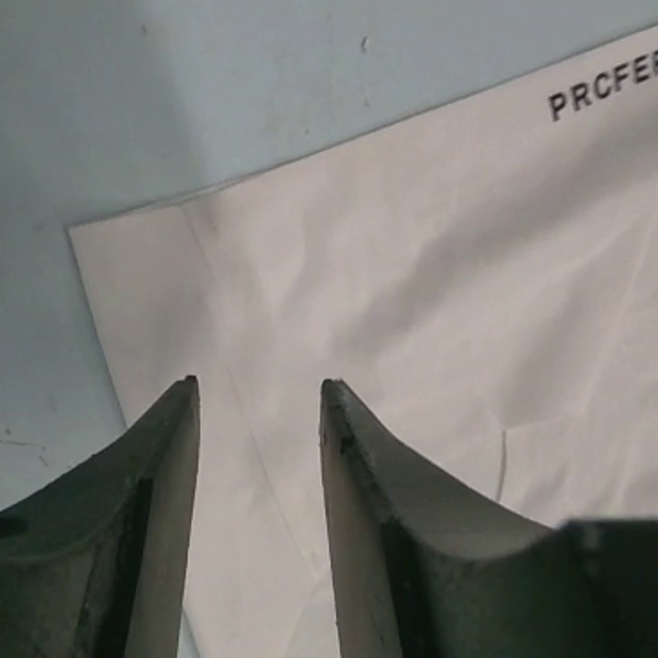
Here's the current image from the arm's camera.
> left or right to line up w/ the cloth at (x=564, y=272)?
Right
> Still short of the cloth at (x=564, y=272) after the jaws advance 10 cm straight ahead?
No
